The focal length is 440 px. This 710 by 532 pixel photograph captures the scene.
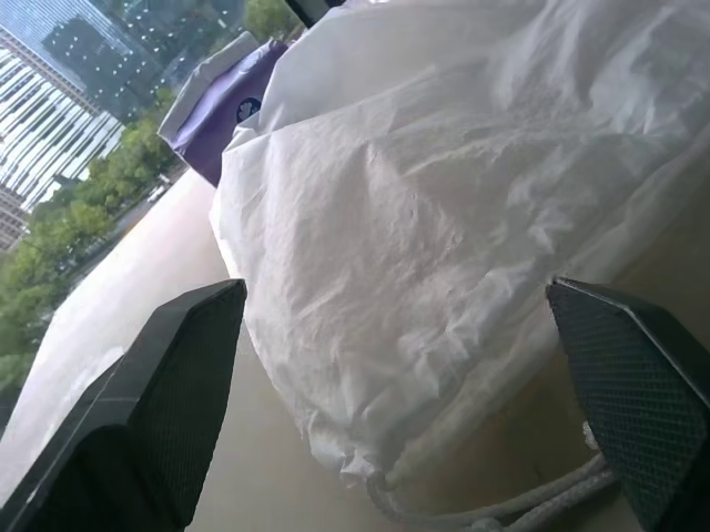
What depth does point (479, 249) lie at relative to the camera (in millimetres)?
112

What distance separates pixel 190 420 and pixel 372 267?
7.4cm

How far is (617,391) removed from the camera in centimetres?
7.5

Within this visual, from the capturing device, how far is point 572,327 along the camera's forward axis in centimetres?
9.1

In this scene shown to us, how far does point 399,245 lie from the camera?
129 millimetres

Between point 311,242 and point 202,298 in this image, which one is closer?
point 202,298

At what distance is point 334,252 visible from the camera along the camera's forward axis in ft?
0.463

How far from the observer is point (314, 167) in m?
0.160

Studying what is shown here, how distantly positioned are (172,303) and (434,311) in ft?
0.201

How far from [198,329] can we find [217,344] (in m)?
0.010

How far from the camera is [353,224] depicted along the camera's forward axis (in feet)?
0.461

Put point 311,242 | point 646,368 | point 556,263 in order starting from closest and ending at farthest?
point 646,368 < point 556,263 < point 311,242

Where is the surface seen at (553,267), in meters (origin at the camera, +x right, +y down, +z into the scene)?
(0.046, 0.000, 0.100)

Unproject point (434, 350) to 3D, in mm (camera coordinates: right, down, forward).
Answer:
(18, 19, 102)

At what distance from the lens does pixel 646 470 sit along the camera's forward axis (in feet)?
0.223

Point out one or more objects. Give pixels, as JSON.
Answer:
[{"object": "bag", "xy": [444, 200]}]

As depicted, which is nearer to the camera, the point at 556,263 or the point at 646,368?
the point at 646,368
